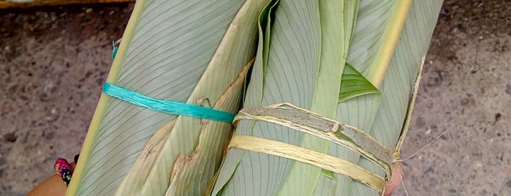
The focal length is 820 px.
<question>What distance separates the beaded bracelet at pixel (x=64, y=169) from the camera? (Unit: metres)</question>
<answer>0.819m</answer>
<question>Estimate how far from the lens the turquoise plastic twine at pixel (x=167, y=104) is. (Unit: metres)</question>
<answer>0.621m</answer>
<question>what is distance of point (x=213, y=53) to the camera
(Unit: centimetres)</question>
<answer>63.2cm</answer>
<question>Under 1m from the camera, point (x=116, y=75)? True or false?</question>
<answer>True</answer>
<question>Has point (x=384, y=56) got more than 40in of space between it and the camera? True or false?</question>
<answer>False</answer>
